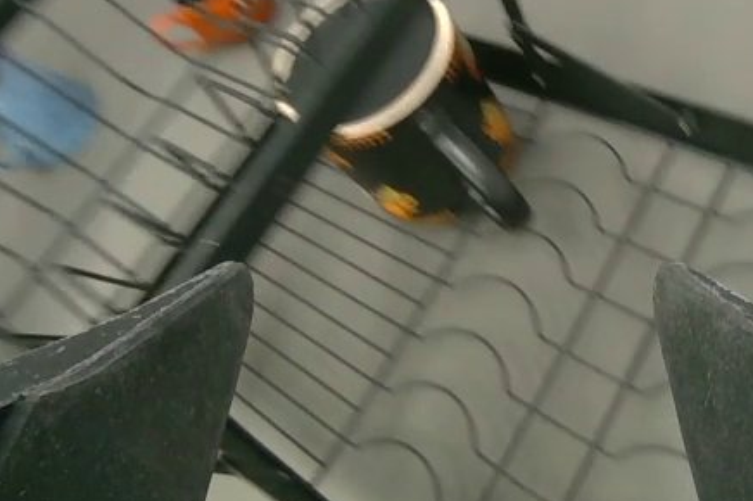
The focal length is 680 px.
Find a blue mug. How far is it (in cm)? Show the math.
Pixel: (28, 118)
Endpoints: (8, 168), (50, 69)
Size in the image = √((50 - 8)² + (168 - 69)²) = 108 px
Actual size ≈ 9.6 cm
Distance from the camera = focal length · actual size / size in the image = 680 · 9.6 / 108 = 60.4 cm
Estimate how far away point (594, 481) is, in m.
0.335
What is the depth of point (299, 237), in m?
0.466
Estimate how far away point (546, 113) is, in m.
0.444
